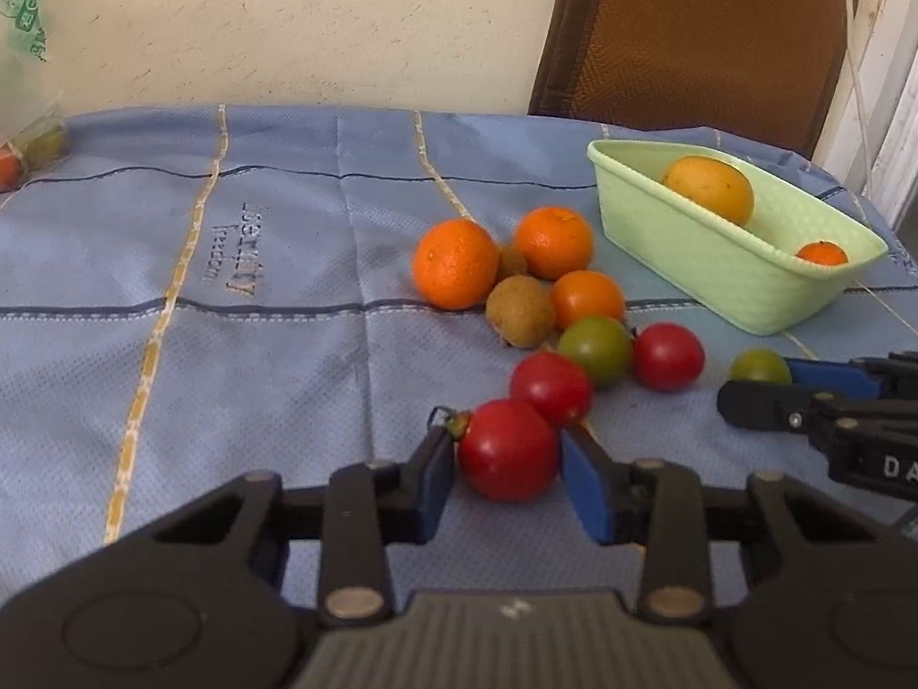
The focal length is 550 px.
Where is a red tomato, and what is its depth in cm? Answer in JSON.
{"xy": [507, 451], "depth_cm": 14.4}
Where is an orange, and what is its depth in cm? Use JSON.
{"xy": [454, 260], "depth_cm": 22.2}
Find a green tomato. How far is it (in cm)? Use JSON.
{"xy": [596, 342], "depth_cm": 20.4}
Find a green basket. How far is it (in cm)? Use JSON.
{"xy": [747, 273], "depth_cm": 25.6}
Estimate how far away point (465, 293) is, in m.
0.226
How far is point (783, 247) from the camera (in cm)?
38.4
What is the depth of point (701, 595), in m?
0.060
